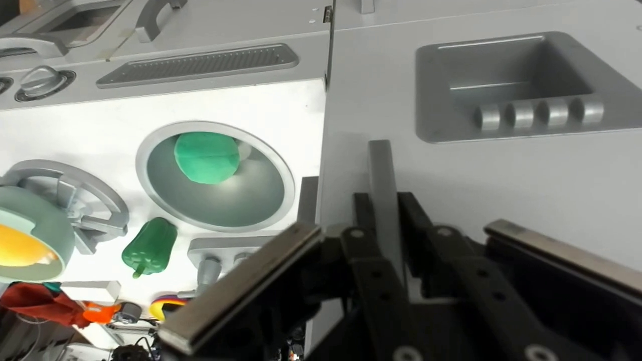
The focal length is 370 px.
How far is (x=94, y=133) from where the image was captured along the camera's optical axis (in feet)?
1.105

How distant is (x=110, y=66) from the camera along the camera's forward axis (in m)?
0.358

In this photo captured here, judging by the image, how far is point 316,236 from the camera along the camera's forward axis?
0.118 metres

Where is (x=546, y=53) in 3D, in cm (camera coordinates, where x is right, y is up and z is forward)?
(16.6, 9.3, 27.0)

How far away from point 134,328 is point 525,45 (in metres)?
1.408

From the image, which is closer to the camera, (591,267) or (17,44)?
(591,267)

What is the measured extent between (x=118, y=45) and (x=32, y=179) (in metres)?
0.163

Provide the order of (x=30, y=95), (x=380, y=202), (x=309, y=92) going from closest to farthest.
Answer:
(x=380, y=202), (x=309, y=92), (x=30, y=95)

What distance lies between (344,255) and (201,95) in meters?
0.230

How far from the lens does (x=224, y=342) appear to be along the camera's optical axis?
0.083m

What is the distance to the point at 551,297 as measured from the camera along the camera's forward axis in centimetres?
10.3

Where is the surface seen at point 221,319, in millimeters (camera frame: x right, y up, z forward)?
(-23, -33, 86)

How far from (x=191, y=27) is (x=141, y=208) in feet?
0.688

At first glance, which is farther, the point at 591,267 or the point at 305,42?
the point at 305,42

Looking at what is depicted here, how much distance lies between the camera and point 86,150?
0.353 m

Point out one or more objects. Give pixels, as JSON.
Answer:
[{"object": "slim grey handle", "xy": [382, 165]}]

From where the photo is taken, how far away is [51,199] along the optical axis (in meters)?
0.374

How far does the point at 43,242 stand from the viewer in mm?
342
